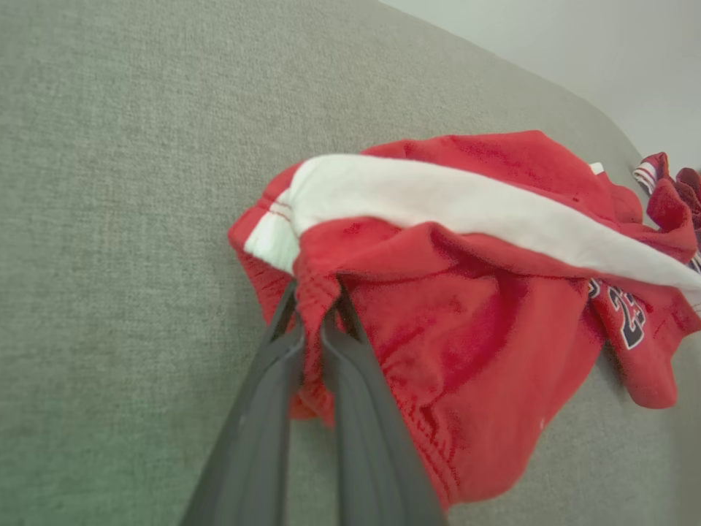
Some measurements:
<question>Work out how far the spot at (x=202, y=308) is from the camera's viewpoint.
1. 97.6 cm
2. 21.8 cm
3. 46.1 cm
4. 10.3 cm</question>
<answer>4</answer>
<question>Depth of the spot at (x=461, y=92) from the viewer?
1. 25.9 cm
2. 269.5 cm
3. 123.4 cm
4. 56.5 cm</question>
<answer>1</answer>
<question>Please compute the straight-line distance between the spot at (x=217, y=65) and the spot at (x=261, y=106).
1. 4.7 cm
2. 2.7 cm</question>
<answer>2</answer>
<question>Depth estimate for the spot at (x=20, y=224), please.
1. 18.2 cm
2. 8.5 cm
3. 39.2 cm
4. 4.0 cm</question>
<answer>2</answer>
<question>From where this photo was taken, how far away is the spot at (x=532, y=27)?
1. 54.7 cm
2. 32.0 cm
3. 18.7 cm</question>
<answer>1</answer>
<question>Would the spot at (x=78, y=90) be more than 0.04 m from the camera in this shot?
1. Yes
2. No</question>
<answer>1</answer>
